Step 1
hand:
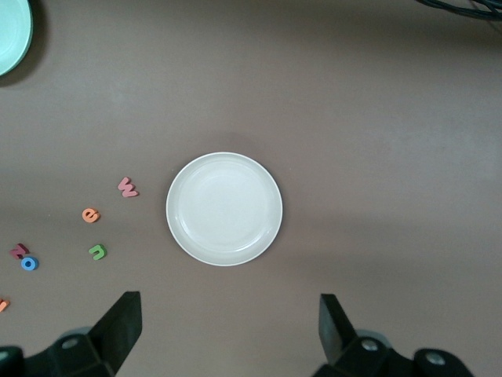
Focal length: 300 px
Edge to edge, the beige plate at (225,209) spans 20 centimetres.
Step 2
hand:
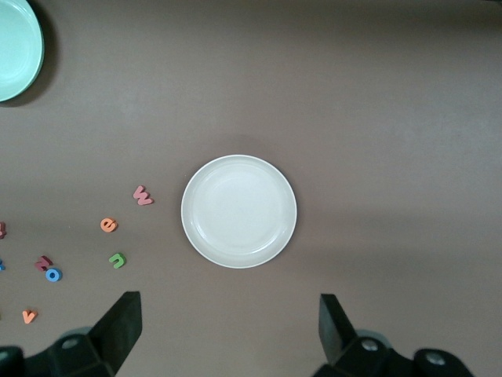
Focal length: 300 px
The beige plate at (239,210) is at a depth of 54 centimetres.
